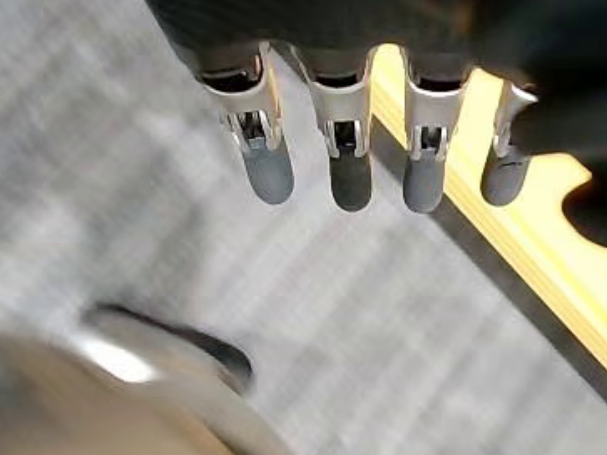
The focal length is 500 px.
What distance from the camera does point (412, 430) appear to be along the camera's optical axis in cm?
59.6

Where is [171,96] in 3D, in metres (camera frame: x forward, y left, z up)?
(0.554, 0.130, 0.131)

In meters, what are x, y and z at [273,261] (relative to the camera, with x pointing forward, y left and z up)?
(0.568, 0.032, -0.039)

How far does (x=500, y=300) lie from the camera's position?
0.628 m

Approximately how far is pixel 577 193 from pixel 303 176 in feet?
1.683

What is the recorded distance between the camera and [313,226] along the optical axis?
57.8cm

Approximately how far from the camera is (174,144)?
55.3 centimetres

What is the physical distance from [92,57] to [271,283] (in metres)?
0.278

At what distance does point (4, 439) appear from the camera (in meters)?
0.163

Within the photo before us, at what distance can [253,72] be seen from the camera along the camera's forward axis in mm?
123

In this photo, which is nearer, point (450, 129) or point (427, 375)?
point (450, 129)

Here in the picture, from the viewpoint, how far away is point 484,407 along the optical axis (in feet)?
2.028

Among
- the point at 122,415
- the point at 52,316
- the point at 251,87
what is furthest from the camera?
the point at 52,316

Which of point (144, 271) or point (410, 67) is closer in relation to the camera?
point (410, 67)

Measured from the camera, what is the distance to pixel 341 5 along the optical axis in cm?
7.9

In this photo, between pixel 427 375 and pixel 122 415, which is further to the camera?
pixel 427 375

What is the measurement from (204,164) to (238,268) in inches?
4.49

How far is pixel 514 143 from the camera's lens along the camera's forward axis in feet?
0.239

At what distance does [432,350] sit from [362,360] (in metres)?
0.095

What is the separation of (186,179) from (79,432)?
40.1 cm

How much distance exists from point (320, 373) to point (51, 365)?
0.401 metres

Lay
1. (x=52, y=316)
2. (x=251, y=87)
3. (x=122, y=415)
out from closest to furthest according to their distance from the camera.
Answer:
(x=251, y=87), (x=122, y=415), (x=52, y=316)

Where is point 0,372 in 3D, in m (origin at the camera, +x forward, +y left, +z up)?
(0.201, 0.112, -0.055)
